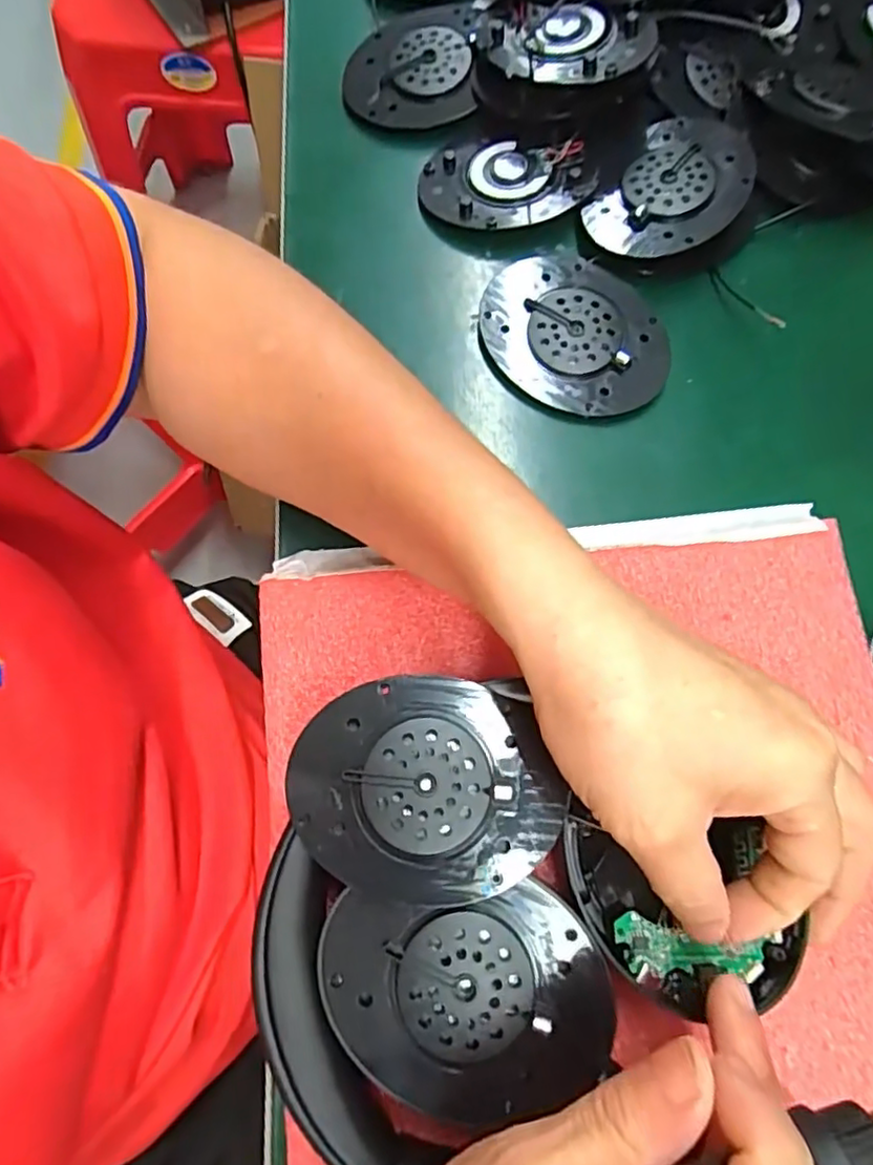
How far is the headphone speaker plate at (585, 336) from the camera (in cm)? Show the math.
Opposite edges: (478, 335), (667, 335)
Real size ≈ 8.3 cm
Size in the image = 667 − 478 = 189 px
Focal length ≈ 660 px
Depth = focal length × real size / size in the image = 660 × 8.3 / 189 = 29.0 cm
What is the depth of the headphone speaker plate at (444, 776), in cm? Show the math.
Opposite edges: (285, 794), (570, 794)
Real size ≈ 9.1 cm
Size in the image = 570 − 285 = 285 px
Depth = focal length × real size / size in the image = 660 × 9.1 / 285 = 21.1 cm
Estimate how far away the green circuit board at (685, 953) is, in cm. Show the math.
Opposite edges: (614, 939), (763, 970)
Real size ≈ 4.9 cm
Size in the image = √((763 − 614)² + (970 − 939)²) = 152 px
Depth = focal length × real size / size in the image = 660 × 4.9 / 152 = 21.3 cm
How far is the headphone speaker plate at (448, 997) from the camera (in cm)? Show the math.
Opposite edges: (322, 1004), (615, 1004)
Real size ≈ 8.9 cm
Size in the image = 615 − 322 = 293 px
Depth = focal length × real size / size in the image = 660 × 8.9 / 293 = 20.0 cm
